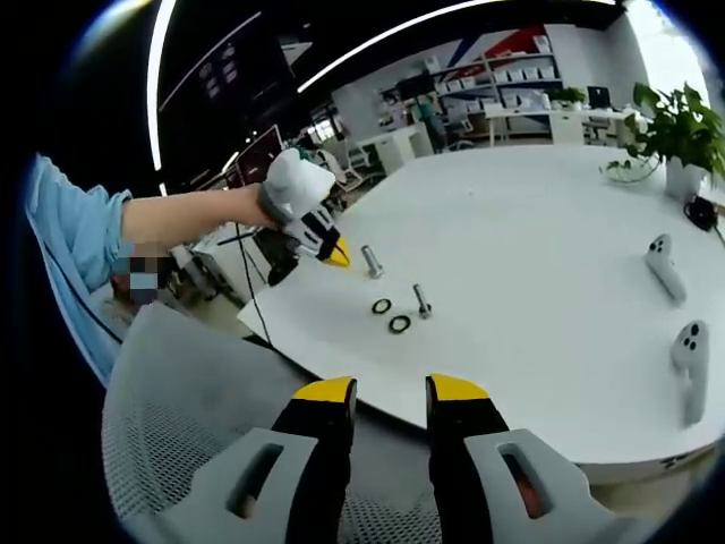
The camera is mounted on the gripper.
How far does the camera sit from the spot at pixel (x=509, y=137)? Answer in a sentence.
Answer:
The spot at pixel (x=509, y=137) is at a depth of 3.763 meters.
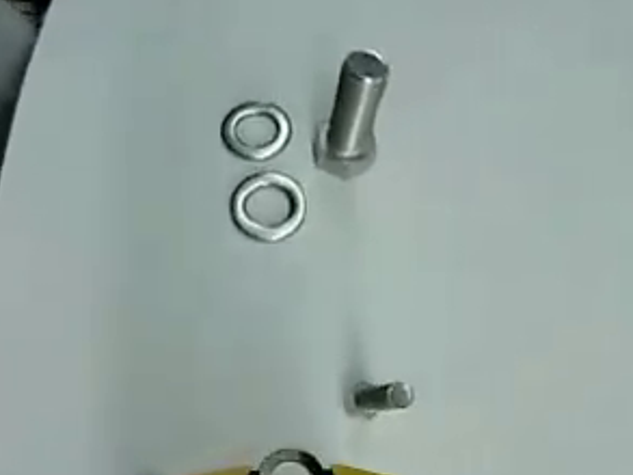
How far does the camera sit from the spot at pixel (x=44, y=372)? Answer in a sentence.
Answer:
The spot at pixel (x=44, y=372) is at a depth of 0.182 meters.
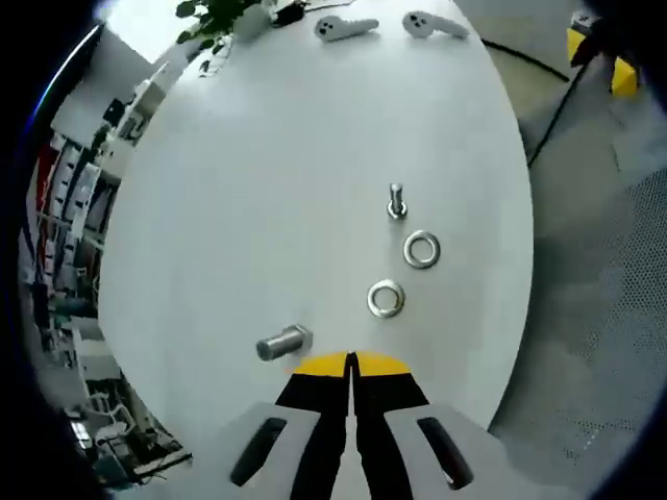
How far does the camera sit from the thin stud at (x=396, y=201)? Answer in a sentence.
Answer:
The thin stud at (x=396, y=201) is at a depth of 0.180 meters.
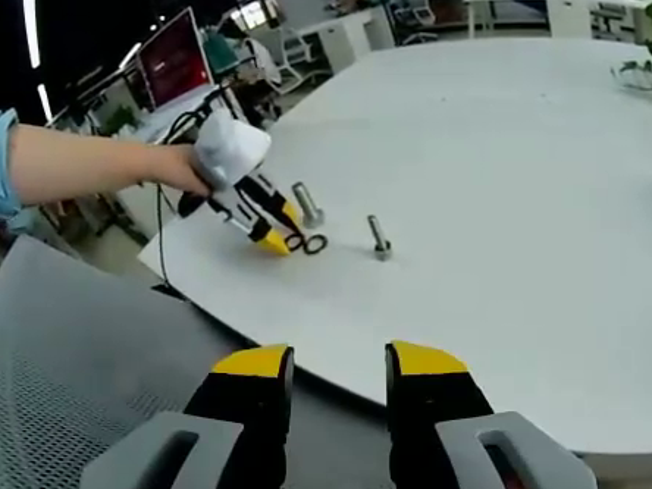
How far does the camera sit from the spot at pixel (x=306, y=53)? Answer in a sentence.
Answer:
The spot at pixel (x=306, y=53) is at a depth of 3.141 meters.
